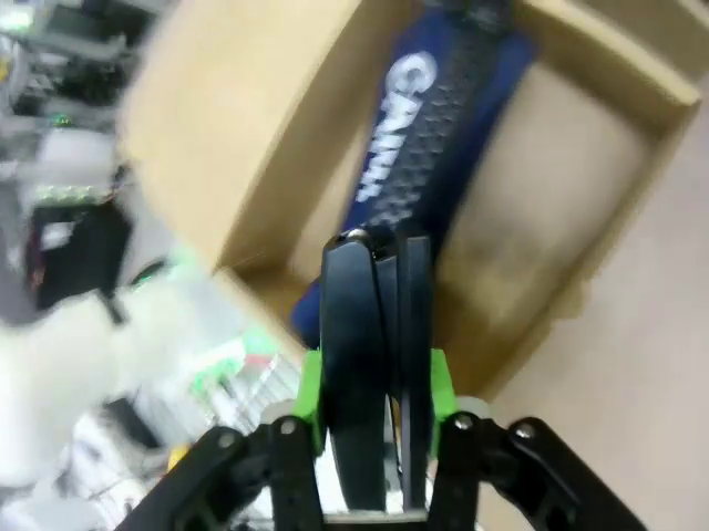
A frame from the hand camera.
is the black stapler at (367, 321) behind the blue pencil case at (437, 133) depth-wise no
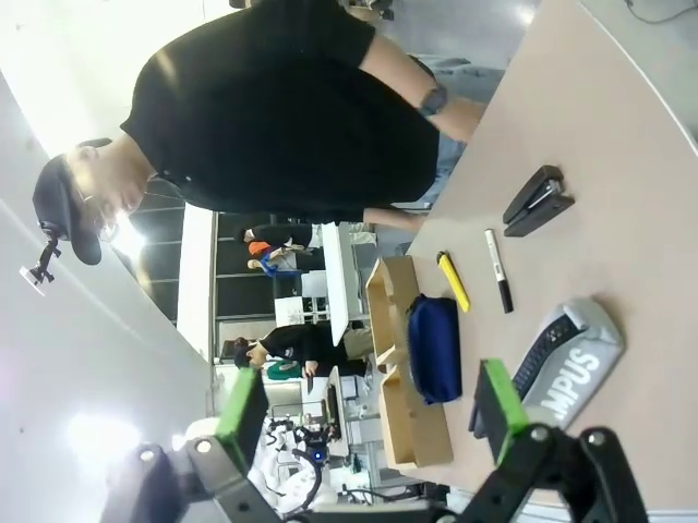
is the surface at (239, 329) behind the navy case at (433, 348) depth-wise yes
